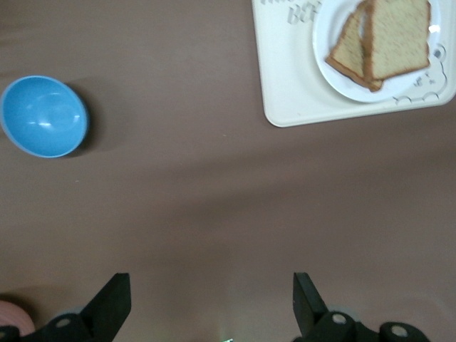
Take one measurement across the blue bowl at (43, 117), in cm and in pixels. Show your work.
Physical span ~ 13.3 cm
Edges: (15, 144), (70, 89)
Span in pixels = sqrt((70 - 15)**2 + (144 - 89)**2) = 78 px
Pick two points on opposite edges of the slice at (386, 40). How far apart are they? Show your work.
Physical span ~ 10.4 cm
Edges: (363, 40), (426, 40)
Span in pixels = 426 - 363 = 63 px
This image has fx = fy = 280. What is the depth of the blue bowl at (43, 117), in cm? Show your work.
Distance = focal length * physical span / span in pixels = 280 * 13.3 / 78 = 47.7 cm
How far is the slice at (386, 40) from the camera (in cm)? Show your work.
Distance = focal length * physical span / span in pixels = 280 * 10.4 / 63 = 46.2 cm
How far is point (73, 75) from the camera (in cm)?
48.9
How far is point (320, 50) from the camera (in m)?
0.507
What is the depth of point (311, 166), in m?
0.554
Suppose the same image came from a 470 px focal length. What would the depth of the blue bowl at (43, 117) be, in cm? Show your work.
Distance = focal length * physical span / span in pixels = 470 * 13.3 / 78 = 80.1 cm
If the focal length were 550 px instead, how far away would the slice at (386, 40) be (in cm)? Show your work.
Distance = focal length * physical span / span in pixels = 550 * 10.4 / 63 = 90.8 cm
